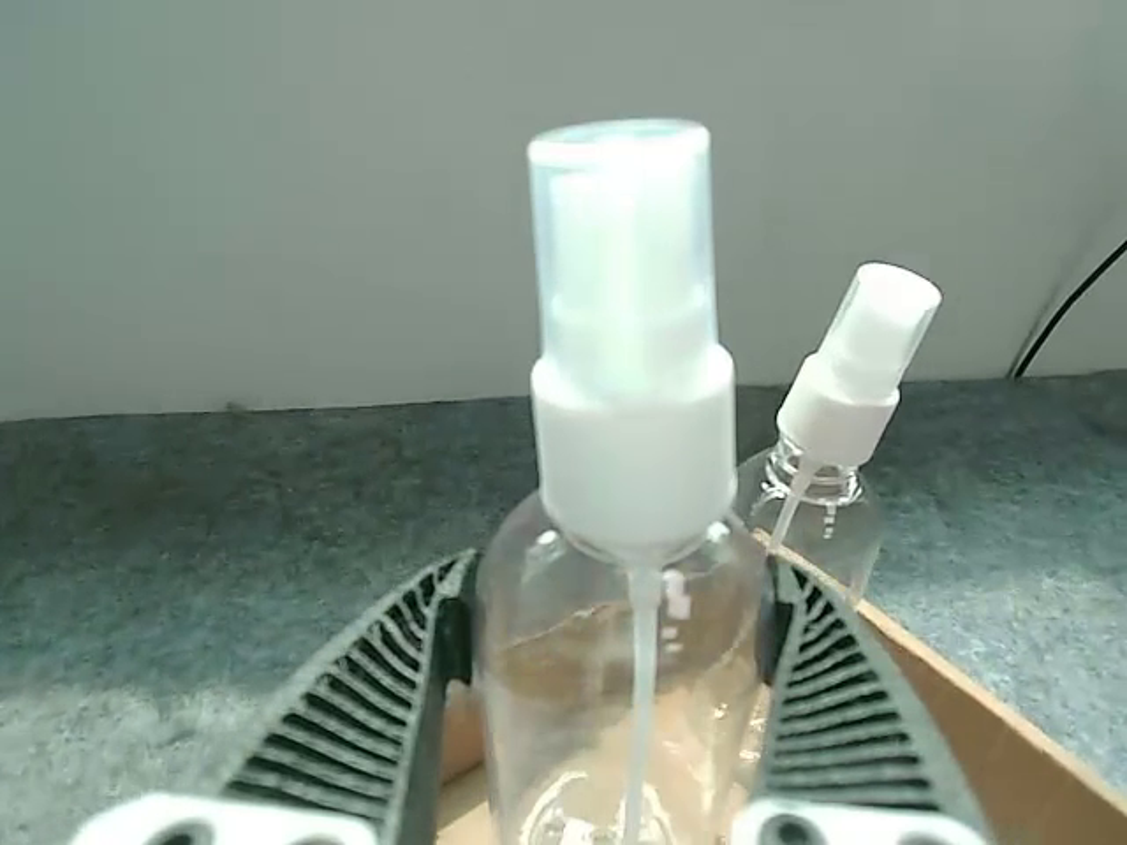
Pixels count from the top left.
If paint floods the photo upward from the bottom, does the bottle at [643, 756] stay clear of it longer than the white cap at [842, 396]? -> No
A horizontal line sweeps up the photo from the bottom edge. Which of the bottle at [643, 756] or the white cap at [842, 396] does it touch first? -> The bottle
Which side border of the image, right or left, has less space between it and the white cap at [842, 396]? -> Right
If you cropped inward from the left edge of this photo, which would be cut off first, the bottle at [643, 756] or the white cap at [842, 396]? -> The bottle
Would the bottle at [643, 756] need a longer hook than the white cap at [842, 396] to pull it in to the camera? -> No
